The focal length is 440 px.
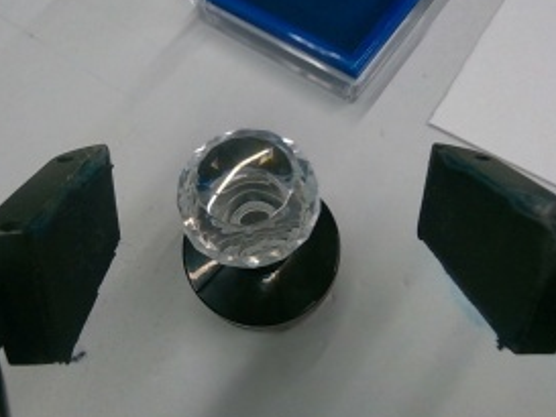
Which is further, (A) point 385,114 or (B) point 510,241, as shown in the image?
(A) point 385,114

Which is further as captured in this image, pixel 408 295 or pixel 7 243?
pixel 408 295

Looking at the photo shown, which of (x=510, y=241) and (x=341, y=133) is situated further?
(x=341, y=133)

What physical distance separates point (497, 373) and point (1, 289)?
0.491 ft

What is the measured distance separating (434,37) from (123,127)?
0.471ft

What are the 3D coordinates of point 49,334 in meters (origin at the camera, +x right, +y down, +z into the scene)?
(-0.040, 0.022, 0.075)

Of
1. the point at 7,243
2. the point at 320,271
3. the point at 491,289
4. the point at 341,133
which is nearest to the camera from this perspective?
the point at 7,243

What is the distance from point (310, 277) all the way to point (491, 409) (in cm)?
7.2

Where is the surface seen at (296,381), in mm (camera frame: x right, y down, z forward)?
(6, 59, 153)

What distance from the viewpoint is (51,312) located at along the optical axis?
75 millimetres

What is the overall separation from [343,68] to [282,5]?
4.3cm

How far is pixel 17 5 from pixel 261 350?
8.46 inches

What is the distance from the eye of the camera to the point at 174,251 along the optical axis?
17.1cm

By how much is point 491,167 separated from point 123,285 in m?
0.132

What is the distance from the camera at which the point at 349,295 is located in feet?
0.532

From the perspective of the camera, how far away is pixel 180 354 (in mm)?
157

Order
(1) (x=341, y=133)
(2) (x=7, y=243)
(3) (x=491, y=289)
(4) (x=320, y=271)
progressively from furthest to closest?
(1) (x=341, y=133) > (4) (x=320, y=271) > (3) (x=491, y=289) > (2) (x=7, y=243)

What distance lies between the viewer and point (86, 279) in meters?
0.089

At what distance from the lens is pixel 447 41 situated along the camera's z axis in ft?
0.651

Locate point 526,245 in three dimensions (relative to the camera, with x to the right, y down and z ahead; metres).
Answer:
(0.044, 0.007, 0.082)

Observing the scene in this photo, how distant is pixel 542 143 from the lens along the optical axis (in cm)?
17.9

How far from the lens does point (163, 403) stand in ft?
0.497

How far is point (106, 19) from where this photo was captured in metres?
0.213
